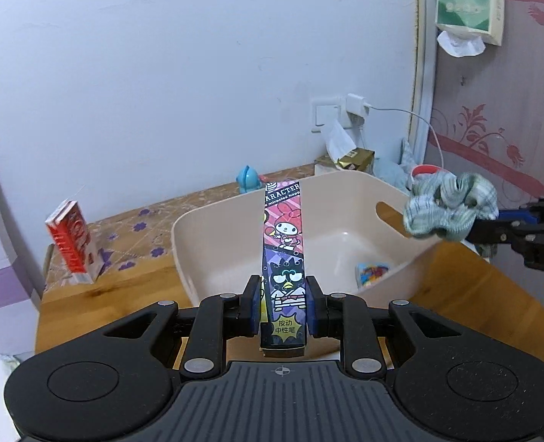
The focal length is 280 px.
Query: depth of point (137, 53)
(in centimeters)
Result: Point (137, 53) sits about 44 cm away.
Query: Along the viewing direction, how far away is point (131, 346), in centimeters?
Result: Maybe 6 cm.
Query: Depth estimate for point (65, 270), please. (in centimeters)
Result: 42 cm or so.
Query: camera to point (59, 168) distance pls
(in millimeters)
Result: Around 476 mm.
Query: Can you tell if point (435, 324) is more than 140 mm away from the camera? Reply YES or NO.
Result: NO
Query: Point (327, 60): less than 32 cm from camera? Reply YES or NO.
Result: NO
